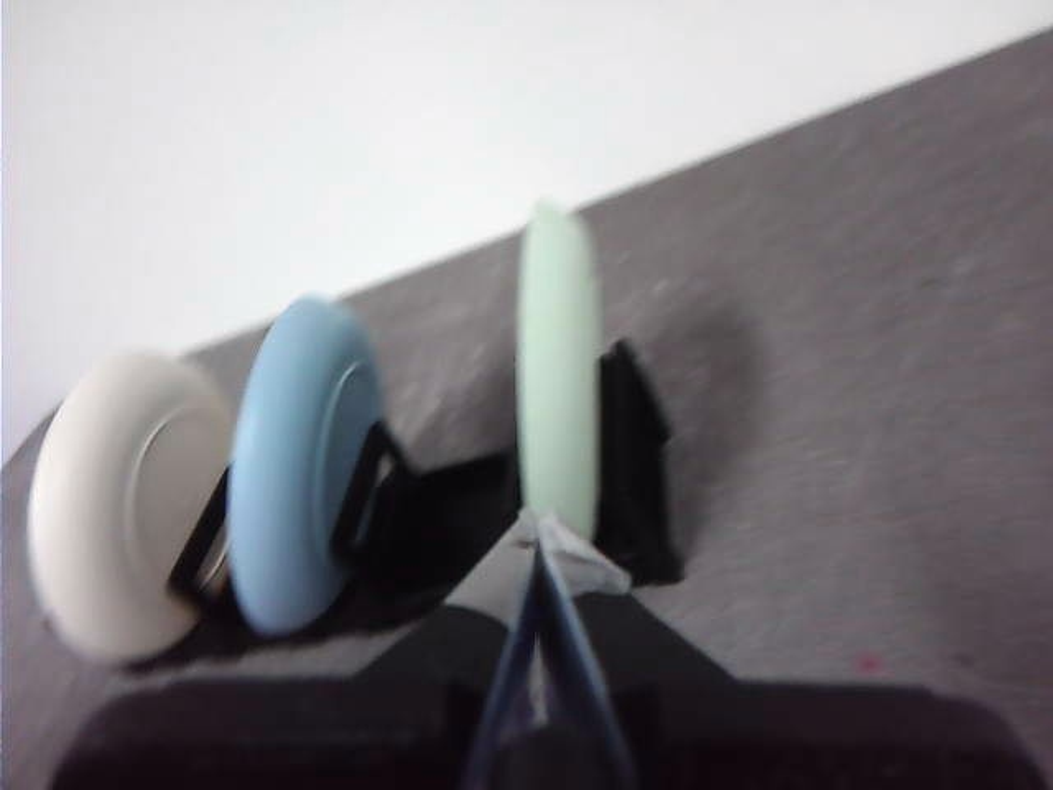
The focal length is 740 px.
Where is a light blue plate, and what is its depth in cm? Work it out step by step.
Pixel: (313, 390)
Edge pixels: (264, 632), (333, 305)
Span in pixels = √((333 − 264)² + (632 − 305)²) = 334 px
Real span ≈ 18.0 cm
Depth = focal length × real span / span in pixels = 740 × 18.0 / 334 = 39.9 cm
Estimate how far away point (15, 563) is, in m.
0.72
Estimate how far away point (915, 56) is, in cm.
64.2
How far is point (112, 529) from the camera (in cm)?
42.7
